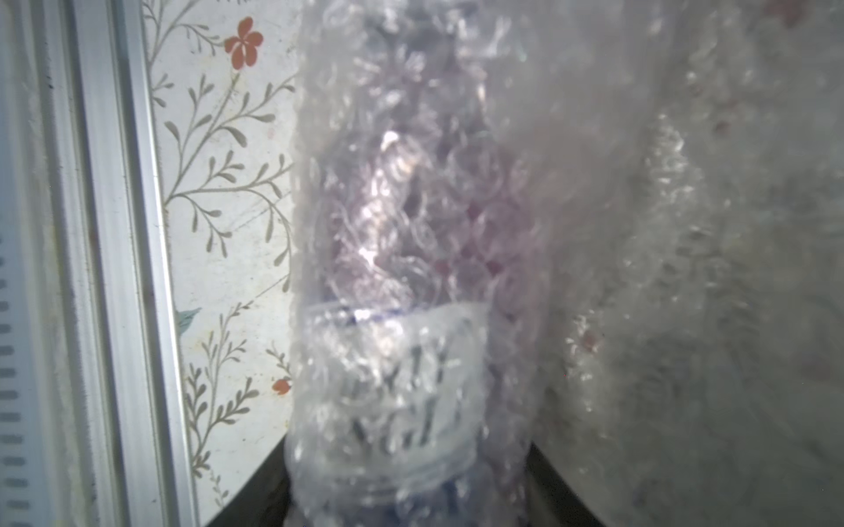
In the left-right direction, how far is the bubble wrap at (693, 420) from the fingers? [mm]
right 91 millimetres

